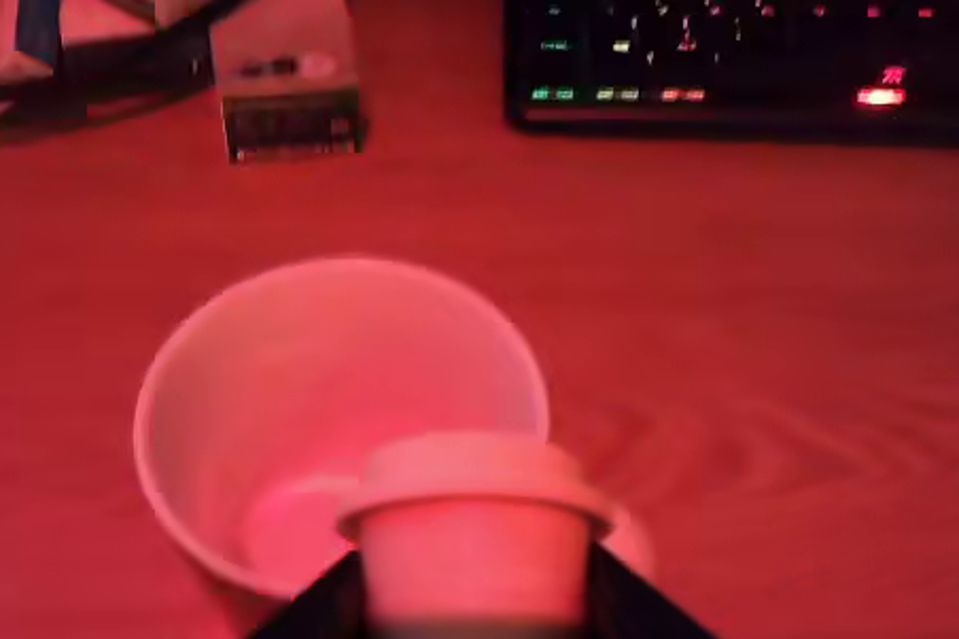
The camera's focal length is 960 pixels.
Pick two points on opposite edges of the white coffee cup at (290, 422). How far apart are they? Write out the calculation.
Actual size: about 8.3 cm
Endpoints: (154, 510), (484, 298)
Size in the image = sqrt((484 - 154)^2 + (510 - 298)^2) = 392 px
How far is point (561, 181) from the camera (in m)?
0.357
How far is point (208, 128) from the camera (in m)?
0.373
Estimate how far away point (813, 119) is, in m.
0.359
